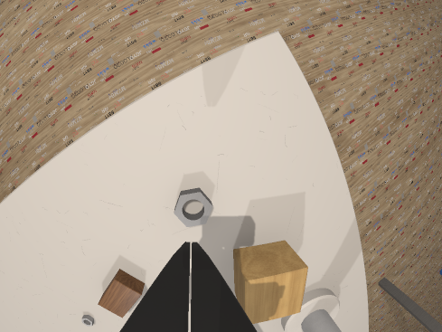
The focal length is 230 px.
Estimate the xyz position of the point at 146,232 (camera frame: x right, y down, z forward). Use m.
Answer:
(-0.076, 0.070, 0.218)

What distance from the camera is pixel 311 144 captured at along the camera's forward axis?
9.07 inches

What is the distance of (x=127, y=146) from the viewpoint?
8.02 inches

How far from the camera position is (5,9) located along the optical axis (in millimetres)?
602

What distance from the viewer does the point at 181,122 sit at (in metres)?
0.208

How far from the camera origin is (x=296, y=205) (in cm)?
23.8

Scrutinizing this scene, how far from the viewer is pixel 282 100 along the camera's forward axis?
21.9cm

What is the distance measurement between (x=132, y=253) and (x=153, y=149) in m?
0.117

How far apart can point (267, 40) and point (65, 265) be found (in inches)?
13.77

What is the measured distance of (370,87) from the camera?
0.957 metres

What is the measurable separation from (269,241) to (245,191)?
67 mm

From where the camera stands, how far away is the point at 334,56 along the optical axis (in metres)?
0.907

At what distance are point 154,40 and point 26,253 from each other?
0.864 meters

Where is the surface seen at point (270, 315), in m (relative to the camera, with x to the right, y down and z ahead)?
(0.054, 0.148, 0.186)

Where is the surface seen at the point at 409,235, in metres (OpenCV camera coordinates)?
(1.375, 0.481, 1.170)

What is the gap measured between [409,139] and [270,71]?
139.1 centimetres

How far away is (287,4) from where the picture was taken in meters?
0.840

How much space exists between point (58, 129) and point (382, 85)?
5.345 feet
